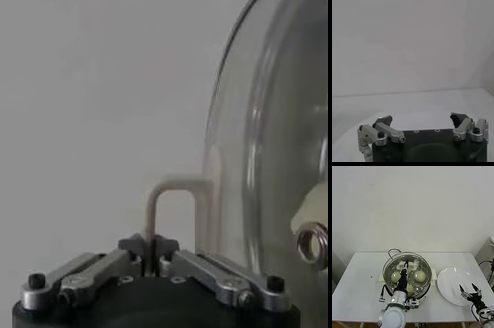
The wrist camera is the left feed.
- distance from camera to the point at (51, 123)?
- 552 mm.
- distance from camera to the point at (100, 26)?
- 559 mm.
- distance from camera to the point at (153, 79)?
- 570 mm.
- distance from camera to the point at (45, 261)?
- 556 mm.
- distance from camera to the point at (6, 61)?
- 547 mm.
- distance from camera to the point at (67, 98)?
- 554 mm.
